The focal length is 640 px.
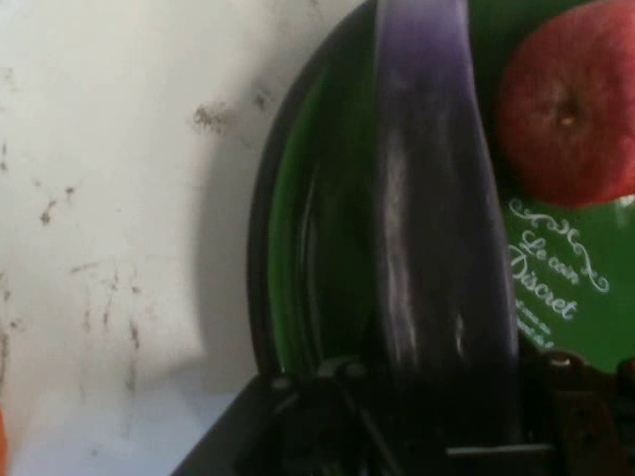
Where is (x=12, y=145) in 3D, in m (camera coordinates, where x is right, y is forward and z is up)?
(-0.084, 0.180, 0.026)

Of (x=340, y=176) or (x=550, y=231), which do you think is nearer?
(x=340, y=176)

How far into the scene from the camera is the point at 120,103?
0.194m

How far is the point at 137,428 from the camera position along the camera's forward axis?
181 millimetres

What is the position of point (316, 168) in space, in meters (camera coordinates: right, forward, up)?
(0.000, 0.194, 0.021)

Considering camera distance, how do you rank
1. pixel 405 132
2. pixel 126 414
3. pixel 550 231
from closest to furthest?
1. pixel 405 132
2. pixel 126 414
3. pixel 550 231

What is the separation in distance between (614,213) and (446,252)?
112 millimetres

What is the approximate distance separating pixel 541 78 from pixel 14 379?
0.560 feet

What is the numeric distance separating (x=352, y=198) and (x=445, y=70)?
50 millimetres

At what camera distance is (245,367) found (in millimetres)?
195

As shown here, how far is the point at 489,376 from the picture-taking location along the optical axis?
15.0 centimetres

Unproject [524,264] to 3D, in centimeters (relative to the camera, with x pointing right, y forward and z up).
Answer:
(7.2, 22.4, -0.9)

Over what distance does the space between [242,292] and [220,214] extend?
25 millimetres

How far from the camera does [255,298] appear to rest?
19.1 cm

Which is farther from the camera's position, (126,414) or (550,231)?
(550,231)

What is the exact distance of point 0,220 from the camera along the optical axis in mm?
176

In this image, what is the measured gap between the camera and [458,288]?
154mm

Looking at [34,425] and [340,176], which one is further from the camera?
[340,176]

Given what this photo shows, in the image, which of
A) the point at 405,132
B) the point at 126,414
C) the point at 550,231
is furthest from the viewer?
the point at 550,231

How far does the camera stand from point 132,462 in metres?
0.179

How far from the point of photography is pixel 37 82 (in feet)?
0.609

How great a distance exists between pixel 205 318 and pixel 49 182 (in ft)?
0.192
